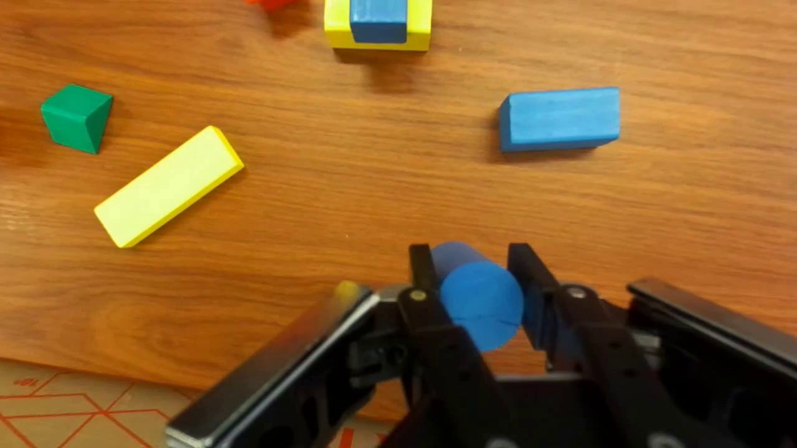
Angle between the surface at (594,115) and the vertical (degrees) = 89
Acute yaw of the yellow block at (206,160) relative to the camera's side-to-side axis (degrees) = 35
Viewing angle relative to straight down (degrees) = 3
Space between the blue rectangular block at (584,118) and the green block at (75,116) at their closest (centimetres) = 24.6
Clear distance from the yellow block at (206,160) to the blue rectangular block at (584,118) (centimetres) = 15.9
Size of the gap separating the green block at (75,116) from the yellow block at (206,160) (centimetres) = 3.3
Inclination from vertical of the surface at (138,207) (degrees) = 87
